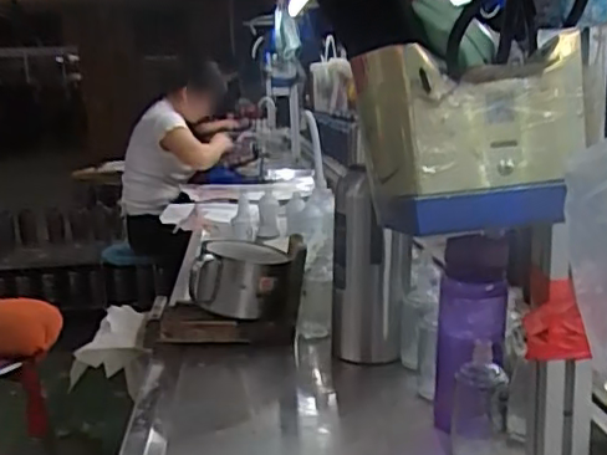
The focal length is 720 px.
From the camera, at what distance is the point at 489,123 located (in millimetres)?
517

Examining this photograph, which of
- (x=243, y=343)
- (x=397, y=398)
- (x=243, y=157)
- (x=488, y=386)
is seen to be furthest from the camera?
(x=243, y=157)

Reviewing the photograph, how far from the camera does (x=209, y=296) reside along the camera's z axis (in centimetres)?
105.8

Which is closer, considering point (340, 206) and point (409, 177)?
point (409, 177)

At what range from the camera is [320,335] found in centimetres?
108.2

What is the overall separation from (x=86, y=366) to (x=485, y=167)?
6.245ft

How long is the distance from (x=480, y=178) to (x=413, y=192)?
0.164ft

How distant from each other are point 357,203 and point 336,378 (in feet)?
0.773

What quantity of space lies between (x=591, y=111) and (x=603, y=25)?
7.6cm

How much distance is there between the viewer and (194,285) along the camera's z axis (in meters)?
1.050

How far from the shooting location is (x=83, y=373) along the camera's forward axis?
86.72 inches

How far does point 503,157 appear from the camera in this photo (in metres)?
0.524

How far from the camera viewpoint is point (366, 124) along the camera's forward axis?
1.838ft

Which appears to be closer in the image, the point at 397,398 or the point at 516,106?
the point at 516,106

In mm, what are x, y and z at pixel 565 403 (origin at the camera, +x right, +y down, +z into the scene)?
(224, 150, 609)

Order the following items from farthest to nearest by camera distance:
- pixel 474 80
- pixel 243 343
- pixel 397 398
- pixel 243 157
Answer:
pixel 243 157
pixel 243 343
pixel 397 398
pixel 474 80

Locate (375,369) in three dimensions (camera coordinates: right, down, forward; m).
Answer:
(0.095, 0.190, 0.960)

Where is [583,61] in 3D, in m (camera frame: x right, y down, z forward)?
(0.211, -0.125, 0.535)

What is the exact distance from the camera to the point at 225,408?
871 mm

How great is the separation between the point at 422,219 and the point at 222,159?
220.0 cm

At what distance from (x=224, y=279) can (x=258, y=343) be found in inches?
4.17

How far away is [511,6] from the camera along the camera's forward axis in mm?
476

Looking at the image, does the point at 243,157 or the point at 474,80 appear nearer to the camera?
the point at 474,80
